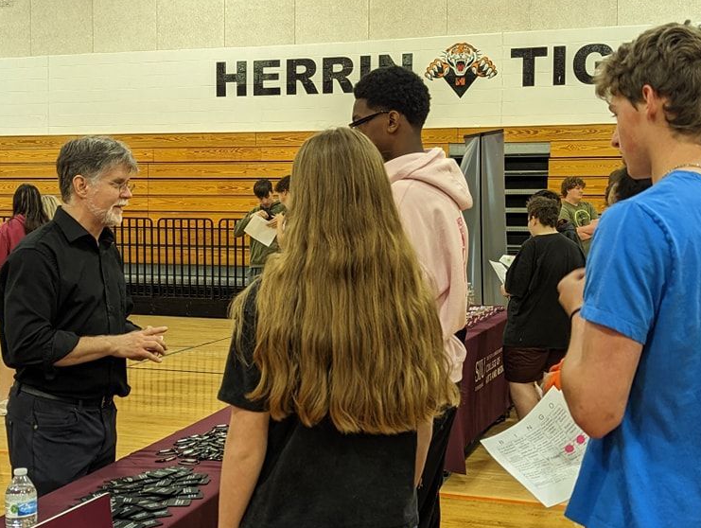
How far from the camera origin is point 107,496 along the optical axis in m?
1.70

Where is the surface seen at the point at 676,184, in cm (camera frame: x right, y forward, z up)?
(49, 135, 12)

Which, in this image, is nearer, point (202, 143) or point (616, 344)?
point (616, 344)

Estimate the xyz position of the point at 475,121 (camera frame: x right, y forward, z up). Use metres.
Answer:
(1.64, 11.91, 1.88)

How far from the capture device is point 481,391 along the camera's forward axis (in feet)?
19.4

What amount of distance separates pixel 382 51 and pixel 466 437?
762 cm

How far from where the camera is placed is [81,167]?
281 cm

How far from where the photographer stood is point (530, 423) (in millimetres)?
1907

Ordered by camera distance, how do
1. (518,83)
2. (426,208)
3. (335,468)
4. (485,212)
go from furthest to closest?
(518,83)
(485,212)
(426,208)
(335,468)

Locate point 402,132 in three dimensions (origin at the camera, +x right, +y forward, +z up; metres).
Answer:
(0.14, 2.48, 0.36)

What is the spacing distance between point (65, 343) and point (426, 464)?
42.9 inches

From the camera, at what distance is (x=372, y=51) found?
12116mm

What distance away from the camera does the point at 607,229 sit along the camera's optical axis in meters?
1.35

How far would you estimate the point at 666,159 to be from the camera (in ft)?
4.65

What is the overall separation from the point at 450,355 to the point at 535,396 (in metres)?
3.52

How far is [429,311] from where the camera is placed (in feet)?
5.60

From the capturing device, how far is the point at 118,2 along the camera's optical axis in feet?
43.2

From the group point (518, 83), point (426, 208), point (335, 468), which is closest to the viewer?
point (335, 468)

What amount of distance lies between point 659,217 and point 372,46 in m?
11.2

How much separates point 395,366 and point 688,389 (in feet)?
1.65

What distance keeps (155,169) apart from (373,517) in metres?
12.2

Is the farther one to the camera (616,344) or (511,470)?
(511,470)

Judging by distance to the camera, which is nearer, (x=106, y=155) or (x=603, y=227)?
(x=603, y=227)
